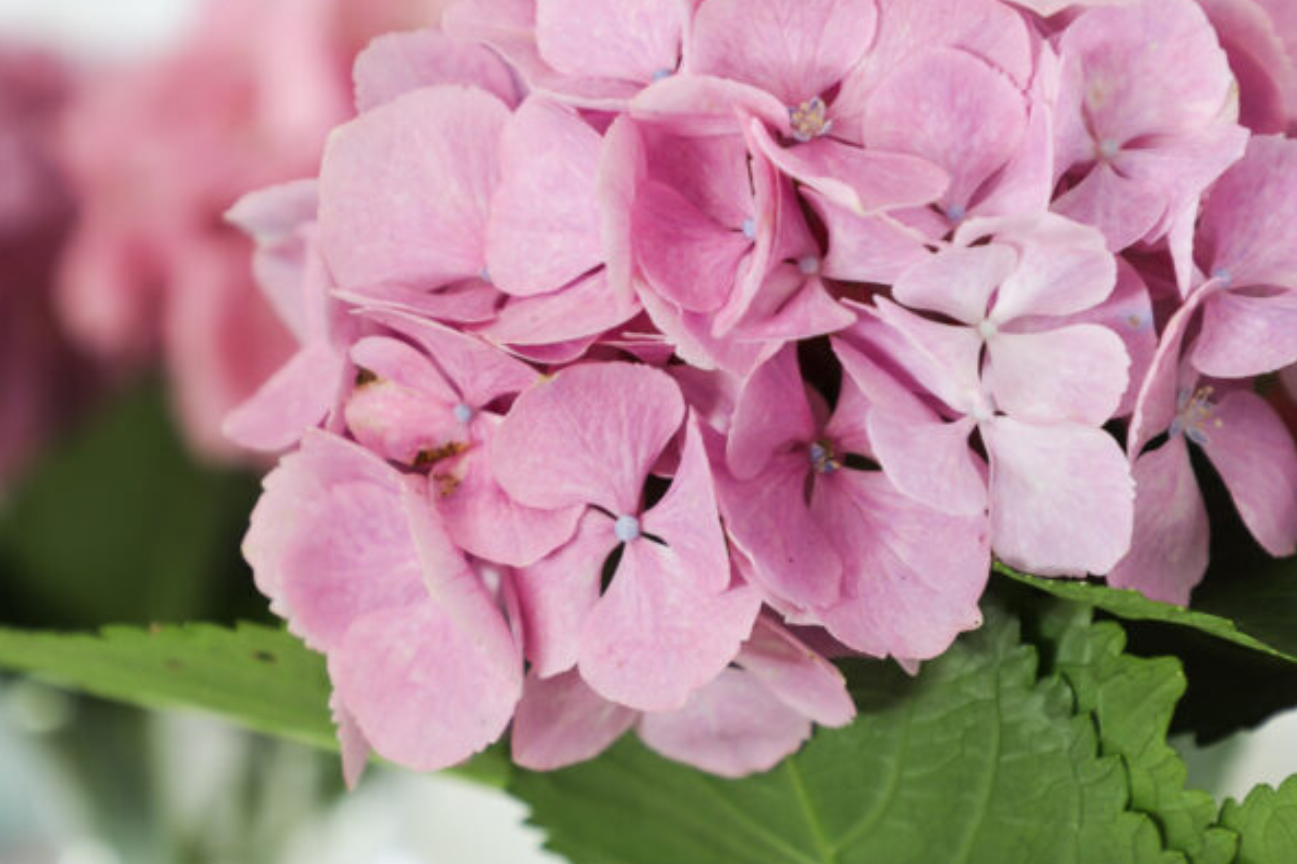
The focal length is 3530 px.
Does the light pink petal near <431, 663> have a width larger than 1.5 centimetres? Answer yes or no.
yes
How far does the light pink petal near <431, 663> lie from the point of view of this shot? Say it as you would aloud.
thirty-eight centimetres
